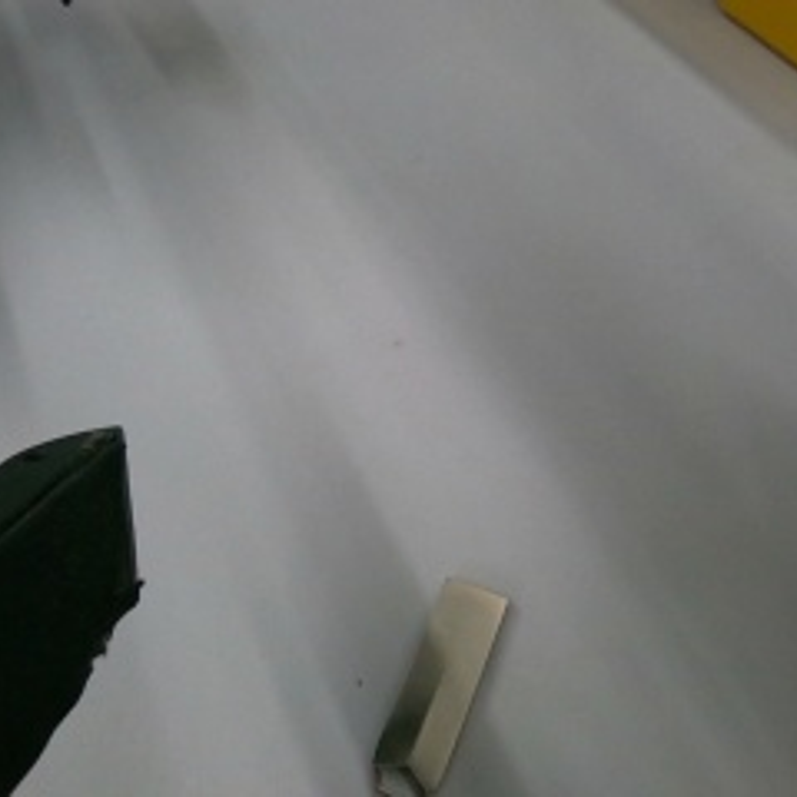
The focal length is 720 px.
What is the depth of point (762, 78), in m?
0.196
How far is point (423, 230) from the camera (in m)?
0.182
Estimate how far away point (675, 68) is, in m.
0.202
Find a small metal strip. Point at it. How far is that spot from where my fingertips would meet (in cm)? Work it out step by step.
Where the fingertips would meet: pixel (467, 440), depth: about 11.2 cm
Small metal strip: pixel (420, 735), depth: about 12.1 cm
Forward = object depth - fingertip depth = 12.1 - 11.2 = 0.9 cm
Right of the fingertips: about -0.7 cm
Down from the fingertips: about 5.0 cm
Total distance = sqrt(forward^2 + right^2 + down^2) = sqrt(0.9^2 + (-0.7)^2 + 5.0^2) = 5.1 cm
